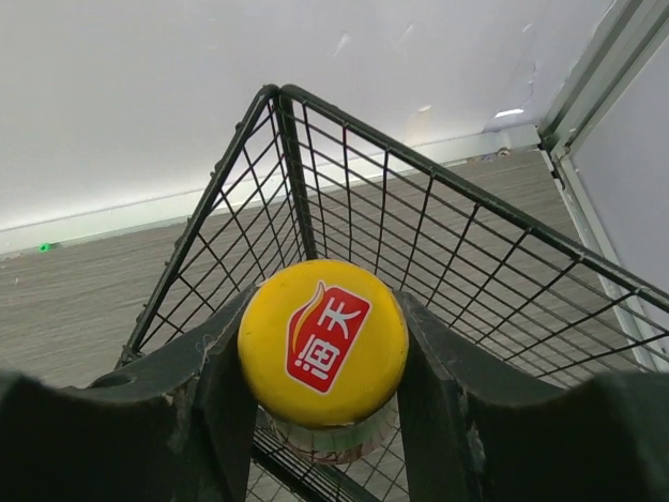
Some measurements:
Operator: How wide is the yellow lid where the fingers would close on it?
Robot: about 1.3 inches
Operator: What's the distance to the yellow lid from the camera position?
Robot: about 3.6 inches
